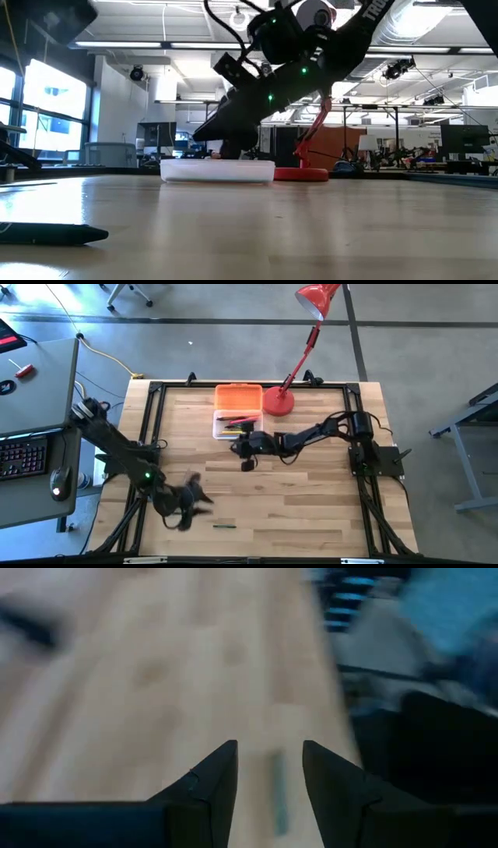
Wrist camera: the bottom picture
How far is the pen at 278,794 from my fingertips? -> 165mm in a straight line.
